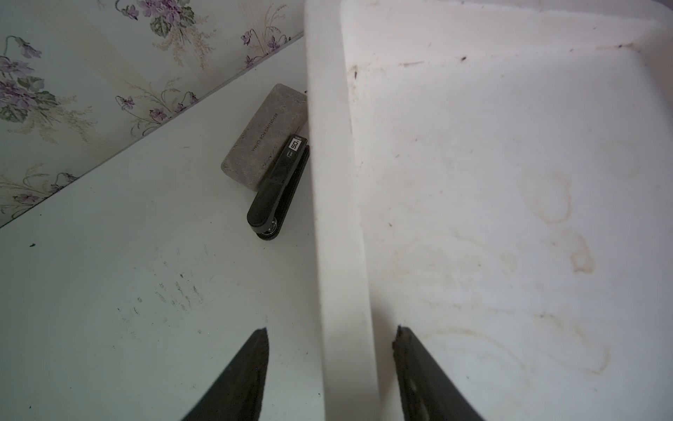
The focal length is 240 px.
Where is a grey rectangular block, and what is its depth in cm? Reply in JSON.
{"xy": [281, 116], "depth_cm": 36.2}
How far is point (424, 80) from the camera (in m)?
0.126
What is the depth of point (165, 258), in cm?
34.9
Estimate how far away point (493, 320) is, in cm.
9.9
